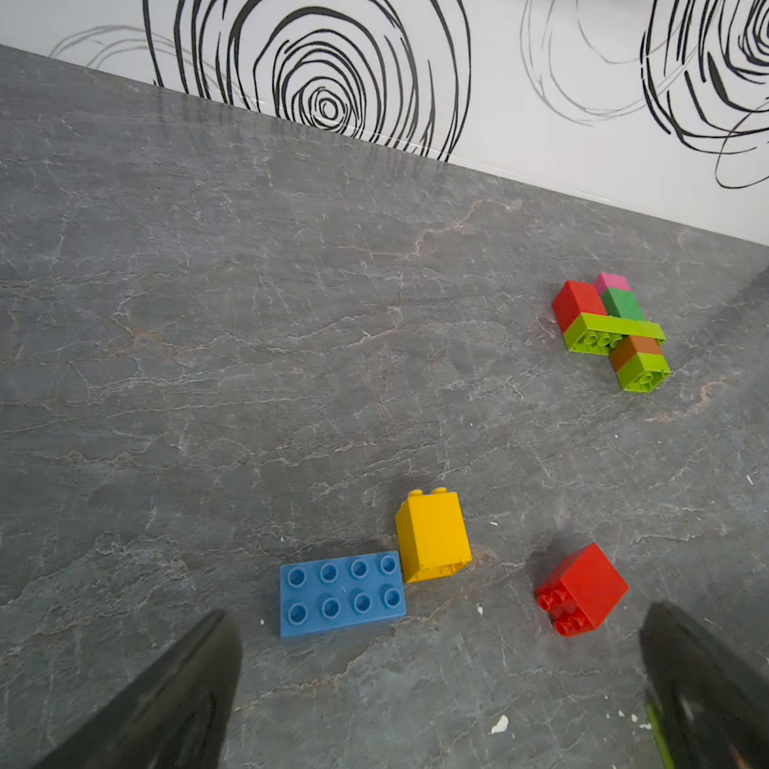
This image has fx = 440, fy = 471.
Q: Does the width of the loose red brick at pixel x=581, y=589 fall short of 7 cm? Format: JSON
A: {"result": true}
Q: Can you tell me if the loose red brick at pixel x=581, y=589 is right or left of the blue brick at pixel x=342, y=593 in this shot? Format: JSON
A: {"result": "right"}
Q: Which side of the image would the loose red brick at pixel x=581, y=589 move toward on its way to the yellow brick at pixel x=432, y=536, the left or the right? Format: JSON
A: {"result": "left"}
